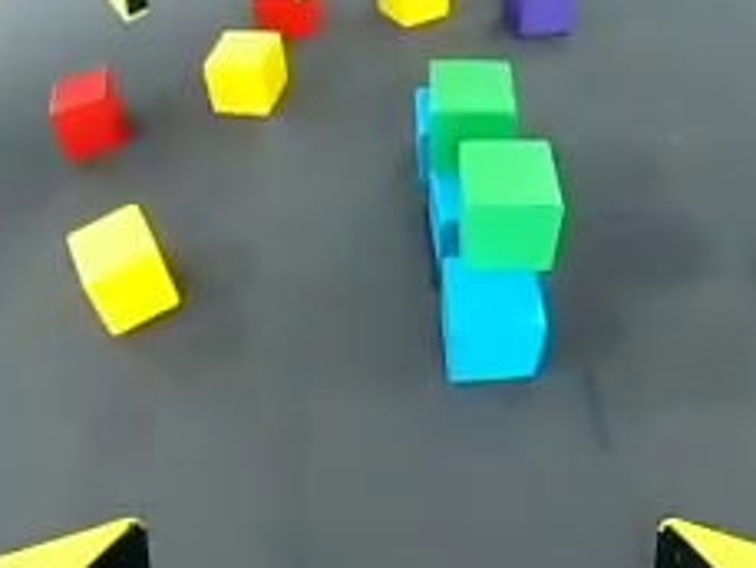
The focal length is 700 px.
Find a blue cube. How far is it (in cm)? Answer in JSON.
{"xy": [490, 308], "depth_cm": 21.3}
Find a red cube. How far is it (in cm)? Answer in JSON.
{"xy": [87, 110], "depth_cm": 29.6}
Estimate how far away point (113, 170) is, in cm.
30.6
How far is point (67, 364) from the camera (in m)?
0.238
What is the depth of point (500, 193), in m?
0.203
